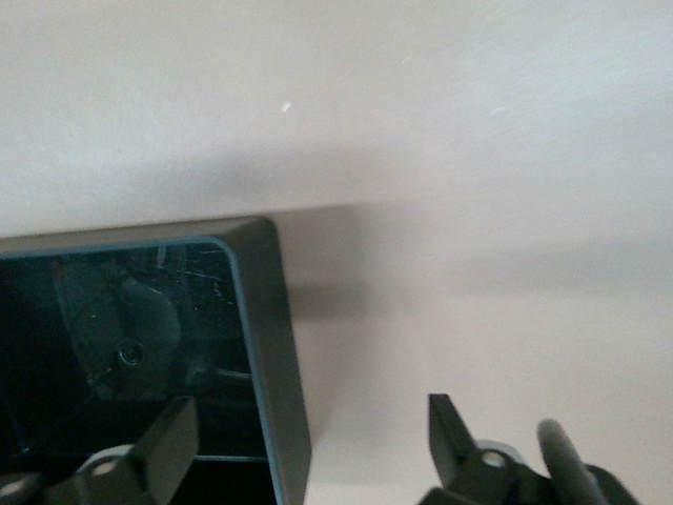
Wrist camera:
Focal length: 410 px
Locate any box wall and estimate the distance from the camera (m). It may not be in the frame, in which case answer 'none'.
(x=272, y=347), 0.25 meters
